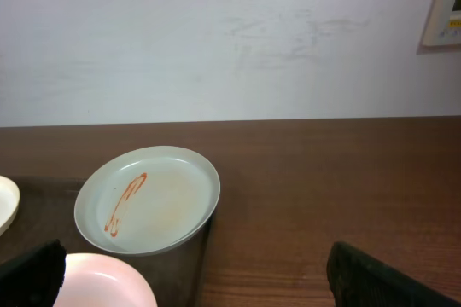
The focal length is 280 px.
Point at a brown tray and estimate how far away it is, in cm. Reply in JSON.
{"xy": [169, 269], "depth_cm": 28.9}
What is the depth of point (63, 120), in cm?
67.1
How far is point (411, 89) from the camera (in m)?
0.535
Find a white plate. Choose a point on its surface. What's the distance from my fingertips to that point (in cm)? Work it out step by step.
Where the fingertips would meet: at (194, 254), depth ~ 9.5 cm
White plate: at (147, 200), depth ~ 38.4 cm
Forward = object depth - fingertip depth = 38.4 - 9.5 = 28.9 cm
Right of the fingertips ~ -6.5 cm
Down from the fingertips ~ 3.2 cm
Straight-line distance = sqrt(forward**2 + right**2 + down**2) = sqrt(28.9**2 + (-6.5)**2 + 3.2**2) = 29.8 cm
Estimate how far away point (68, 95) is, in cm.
63.4
